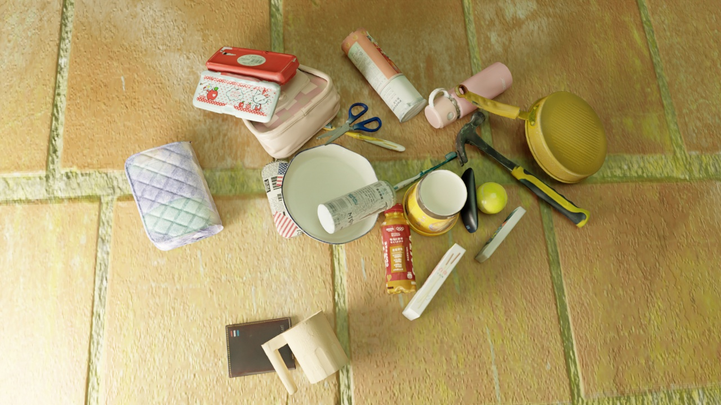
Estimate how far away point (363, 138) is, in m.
1.084
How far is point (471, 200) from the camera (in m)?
1.042
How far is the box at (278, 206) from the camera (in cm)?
103.1
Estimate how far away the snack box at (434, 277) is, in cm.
98.4
